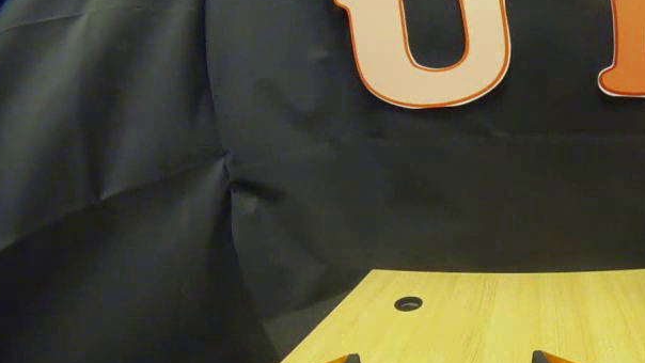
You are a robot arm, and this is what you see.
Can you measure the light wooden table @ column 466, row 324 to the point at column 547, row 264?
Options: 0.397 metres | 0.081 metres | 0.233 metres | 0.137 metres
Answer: 0.233 metres
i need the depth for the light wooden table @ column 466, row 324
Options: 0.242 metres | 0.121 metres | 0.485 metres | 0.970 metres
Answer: 0.485 metres
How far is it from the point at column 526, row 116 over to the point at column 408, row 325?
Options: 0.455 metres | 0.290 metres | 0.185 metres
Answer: 0.455 metres
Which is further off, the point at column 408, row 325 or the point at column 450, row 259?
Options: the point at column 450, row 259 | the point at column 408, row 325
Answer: the point at column 450, row 259
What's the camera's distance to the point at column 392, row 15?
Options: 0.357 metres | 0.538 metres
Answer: 0.538 metres
